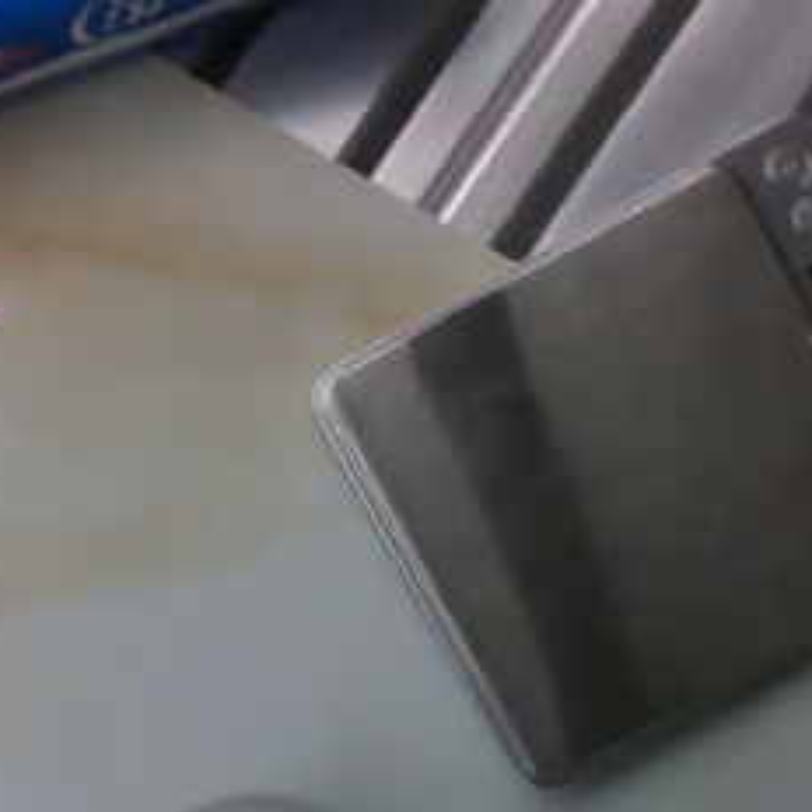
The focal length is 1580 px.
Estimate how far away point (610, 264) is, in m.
0.340
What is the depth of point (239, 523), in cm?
35.6
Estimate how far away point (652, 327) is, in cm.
34.0
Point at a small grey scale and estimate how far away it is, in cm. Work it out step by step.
Pixel: (670, 449)
Opposite edges: (559, 248), (793, 667)
Size in the image = sqrt((793 - 559)^2 + (667 - 248)^2) = 480 px
True size: about 10.3 cm
Distance from the camera = focal length * true size / size in the image = 1580 * 10.3 / 480 = 33.9 cm
